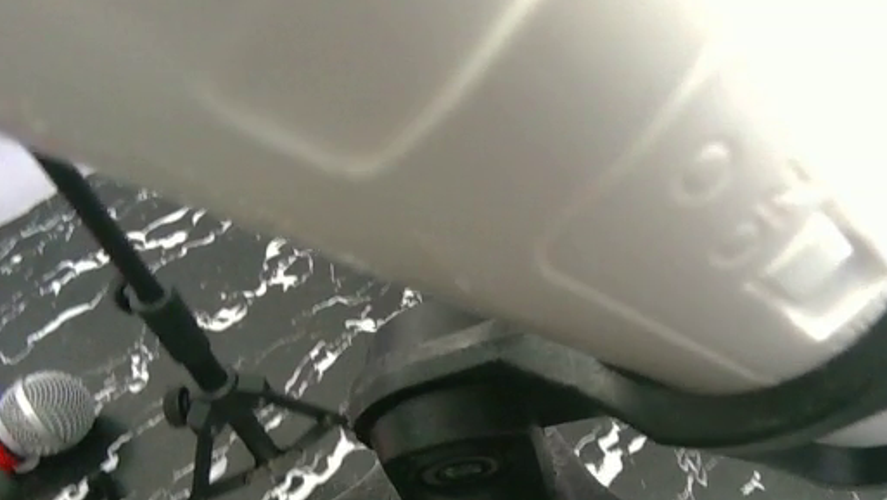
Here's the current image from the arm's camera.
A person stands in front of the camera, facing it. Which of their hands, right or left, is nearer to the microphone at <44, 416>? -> right
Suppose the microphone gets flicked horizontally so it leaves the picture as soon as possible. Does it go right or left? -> left
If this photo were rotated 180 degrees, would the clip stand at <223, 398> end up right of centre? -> yes
